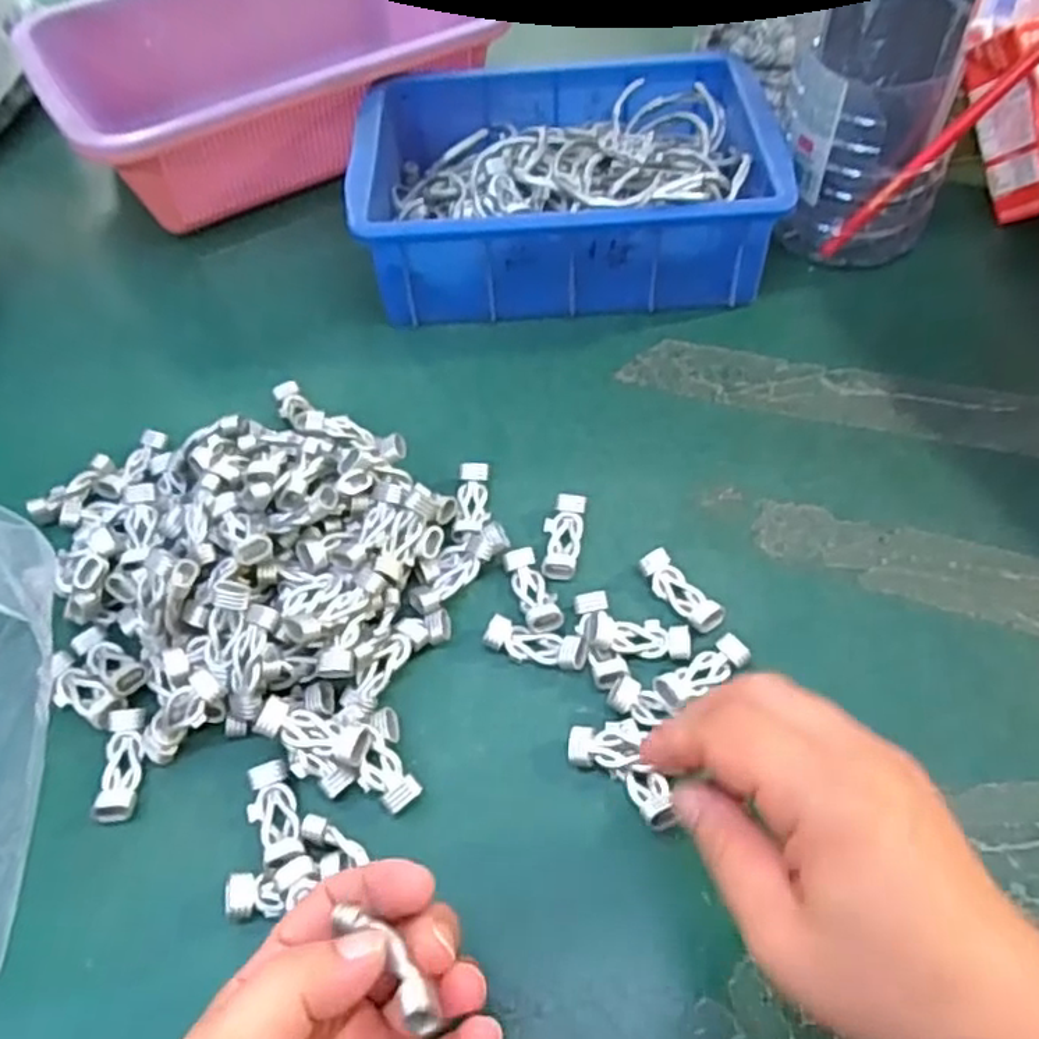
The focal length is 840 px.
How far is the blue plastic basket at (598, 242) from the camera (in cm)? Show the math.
Opposite edges: (344, 203), (796, 174)
Actual size ≈ 28.2 cm
Size in the image = √((796 − 344)² + (203 − 174)²) = 453 px
Distance from the camera = focal length × actual size / size in the image = 840 × 28.2 / 453 = 52.3 cm
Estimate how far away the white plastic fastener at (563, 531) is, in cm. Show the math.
Opposite edges: (567, 493), (557, 581)
Actual size ≈ 4.2 cm
Size in the image = √((567 − 557)² + (581 − 493)²) = 89 px
Distance from the camera = focal length × actual size / size in the image = 840 × 4.2 / 89 = 39.6 cm
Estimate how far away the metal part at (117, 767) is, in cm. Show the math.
Opposite edges: (133, 707), (111, 823)
Actual size ≈ 4.8 cm
Size in the image = √((133 − 111)² + (823 − 707)²) = 118 px
Distance from the camera = focal length × actual size / size in the image = 840 × 4.8 / 118 = 34.2 cm
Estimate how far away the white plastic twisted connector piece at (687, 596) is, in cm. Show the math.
Opposite edges: (643, 556), (715, 628)
Actual size ≈ 4.6 cm
Size in the image = √((715 − 643)² + (628 − 556)²) = 102 px
Distance from the camera = focal length × actual size / size in the image = 840 × 4.6 / 102 = 37.9 cm
